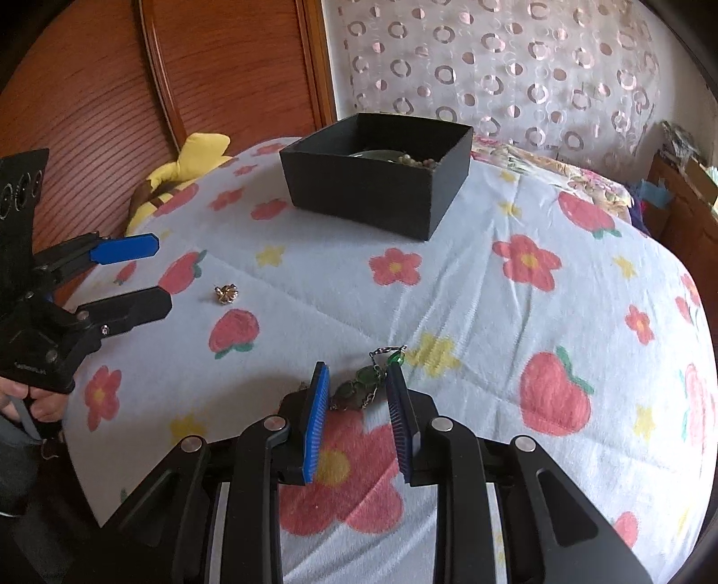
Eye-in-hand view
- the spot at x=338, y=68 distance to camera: 62.2 inches
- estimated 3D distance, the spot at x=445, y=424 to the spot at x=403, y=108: 86.7 inches
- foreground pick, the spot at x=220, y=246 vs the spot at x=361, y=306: the spot at x=361, y=306
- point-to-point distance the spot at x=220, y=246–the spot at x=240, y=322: 3.7 inches
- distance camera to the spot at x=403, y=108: 65.9 inches
